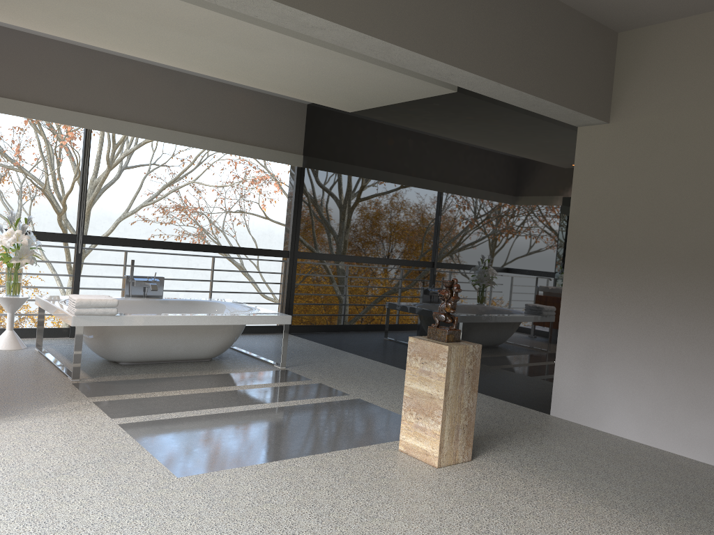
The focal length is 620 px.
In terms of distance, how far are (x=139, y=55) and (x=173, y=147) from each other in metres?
3.27

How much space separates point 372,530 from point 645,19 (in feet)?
12.8

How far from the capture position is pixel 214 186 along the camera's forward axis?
19142 mm

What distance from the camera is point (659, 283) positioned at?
4.34 meters

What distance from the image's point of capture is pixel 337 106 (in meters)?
7.06

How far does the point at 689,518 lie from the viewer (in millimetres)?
3090

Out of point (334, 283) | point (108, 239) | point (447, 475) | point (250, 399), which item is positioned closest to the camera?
point (447, 475)

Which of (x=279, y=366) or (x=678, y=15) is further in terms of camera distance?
(x=279, y=366)

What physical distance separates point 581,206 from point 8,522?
13.8 feet

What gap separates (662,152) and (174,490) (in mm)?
3830

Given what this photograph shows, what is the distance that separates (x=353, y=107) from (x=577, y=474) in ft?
15.5

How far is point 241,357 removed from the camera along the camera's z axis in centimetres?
624

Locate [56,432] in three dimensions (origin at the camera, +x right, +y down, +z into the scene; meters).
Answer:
(-1.72, 0.98, 3.53)

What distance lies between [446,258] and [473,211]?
21.1 inches

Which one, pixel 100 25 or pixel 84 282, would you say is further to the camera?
pixel 84 282

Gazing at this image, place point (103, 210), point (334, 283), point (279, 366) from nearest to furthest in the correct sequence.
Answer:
point (279, 366) → point (334, 283) → point (103, 210)

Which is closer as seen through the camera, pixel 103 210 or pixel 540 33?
pixel 540 33

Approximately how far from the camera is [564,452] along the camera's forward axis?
400 cm

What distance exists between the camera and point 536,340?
16.7ft

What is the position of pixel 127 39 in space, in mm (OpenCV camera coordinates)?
(-1938, -1874, 5215)

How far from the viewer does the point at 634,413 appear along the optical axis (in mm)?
4426

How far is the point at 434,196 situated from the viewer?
20.1 feet

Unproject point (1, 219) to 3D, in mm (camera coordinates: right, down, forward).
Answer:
(-4216, -502, 7337)
